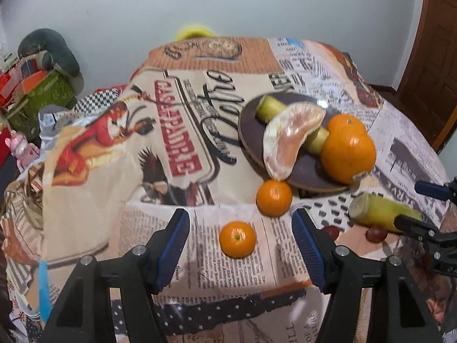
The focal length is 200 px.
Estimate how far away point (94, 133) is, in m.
0.226
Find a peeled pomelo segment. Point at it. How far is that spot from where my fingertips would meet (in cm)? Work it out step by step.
Where the fingertips would meet: pixel (241, 212), depth ≈ 13.1 cm
Peeled pomelo segment: pixel (285, 132), depth ≈ 20.5 cm
Ahead = object depth − fingertip depth = 20.5 − 13.1 = 7.4 cm
Right of the fingertips ≈ 4.7 cm
Down from the fingertips ≈ -6.6 cm
Distance = √(ahead² + right² + down²) = √(7.4² + 4.7² + (-6.6)²) = 11.0 cm
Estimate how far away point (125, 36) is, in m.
0.894
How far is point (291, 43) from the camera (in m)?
0.508
